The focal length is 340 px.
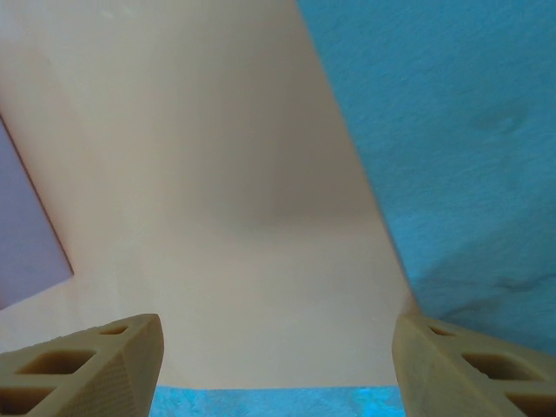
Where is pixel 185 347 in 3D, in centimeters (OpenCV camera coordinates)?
(-4.2, 6.5, 15.7)

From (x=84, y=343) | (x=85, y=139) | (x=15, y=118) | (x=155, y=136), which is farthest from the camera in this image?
(x=15, y=118)

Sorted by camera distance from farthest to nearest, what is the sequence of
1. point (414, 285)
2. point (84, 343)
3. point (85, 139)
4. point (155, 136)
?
point (85, 139) → point (155, 136) → point (414, 285) → point (84, 343)

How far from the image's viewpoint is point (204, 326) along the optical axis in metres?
0.15

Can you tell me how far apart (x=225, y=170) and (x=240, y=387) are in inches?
3.71

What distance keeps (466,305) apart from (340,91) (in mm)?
65

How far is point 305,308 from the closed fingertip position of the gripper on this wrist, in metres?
0.02

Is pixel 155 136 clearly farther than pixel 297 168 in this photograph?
Yes

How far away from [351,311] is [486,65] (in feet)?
0.24

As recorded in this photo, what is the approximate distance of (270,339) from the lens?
0.13 m

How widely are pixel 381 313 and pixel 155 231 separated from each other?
0.312ft

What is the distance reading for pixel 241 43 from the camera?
0.10 meters

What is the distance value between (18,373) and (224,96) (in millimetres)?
86

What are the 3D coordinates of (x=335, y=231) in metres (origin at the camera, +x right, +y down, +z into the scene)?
(0.018, 0.007, 0.101)

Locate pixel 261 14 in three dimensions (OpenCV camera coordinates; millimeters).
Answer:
(-4, -53, 94)

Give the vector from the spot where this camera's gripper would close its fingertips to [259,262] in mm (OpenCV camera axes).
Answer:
(-7, -14, 26)

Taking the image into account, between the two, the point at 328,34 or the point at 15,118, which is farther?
the point at 15,118

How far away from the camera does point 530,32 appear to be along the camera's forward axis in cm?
6.7

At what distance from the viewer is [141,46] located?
12.0cm

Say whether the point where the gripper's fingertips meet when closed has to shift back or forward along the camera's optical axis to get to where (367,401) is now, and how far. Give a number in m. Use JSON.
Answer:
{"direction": "forward", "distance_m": 0.019}

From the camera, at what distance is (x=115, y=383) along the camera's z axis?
70 mm

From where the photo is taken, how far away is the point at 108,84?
0.13 m

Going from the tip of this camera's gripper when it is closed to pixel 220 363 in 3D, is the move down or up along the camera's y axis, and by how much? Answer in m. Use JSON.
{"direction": "down", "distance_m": 0.034}

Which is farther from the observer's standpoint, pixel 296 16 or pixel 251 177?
pixel 251 177

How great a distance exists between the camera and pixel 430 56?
7.7cm

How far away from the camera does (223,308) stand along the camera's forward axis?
0.446 feet

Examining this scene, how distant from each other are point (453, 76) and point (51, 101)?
0.543ft
